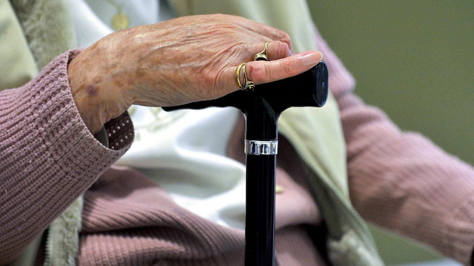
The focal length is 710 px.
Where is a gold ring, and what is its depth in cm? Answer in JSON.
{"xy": [246, 80], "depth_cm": 47.4}
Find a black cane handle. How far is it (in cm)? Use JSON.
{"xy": [276, 92], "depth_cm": 48.0}
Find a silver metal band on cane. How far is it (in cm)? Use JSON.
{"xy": [261, 147], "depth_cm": 48.5}
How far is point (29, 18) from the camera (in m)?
0.64
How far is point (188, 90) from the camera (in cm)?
49.7
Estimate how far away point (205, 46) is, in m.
0.50
